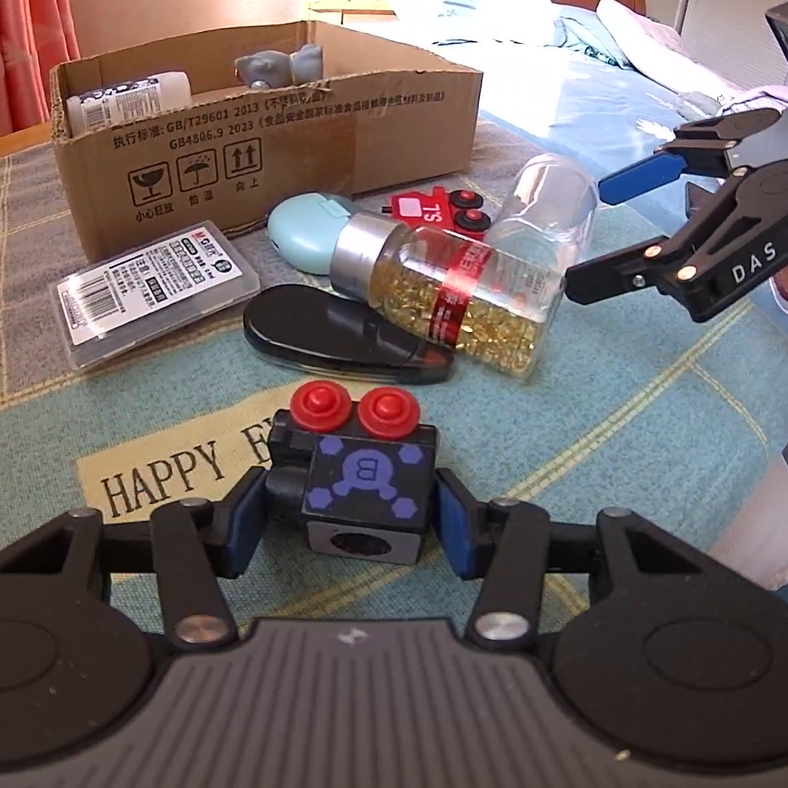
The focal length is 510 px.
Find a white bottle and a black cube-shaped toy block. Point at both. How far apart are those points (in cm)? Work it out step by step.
White bottle: at (138, 100), depth ≈ 28.4 cm
Black cube-shaped toy block: at (366, 496), depth ≈ 13.1 cm
Offset in the image plane ≈ 25.0 cm
Depth offset = 28.4 − 13.1 = 15.3 cm
Straight-line distance = √(offset in the image plane² + depth offset²) = √(25.0² + 15.3²) = 29.3 cm
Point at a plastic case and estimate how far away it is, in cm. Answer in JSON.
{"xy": [165, 285], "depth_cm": 20.7}
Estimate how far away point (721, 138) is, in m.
0.196
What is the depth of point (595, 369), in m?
0.214
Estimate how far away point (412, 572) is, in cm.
14.8
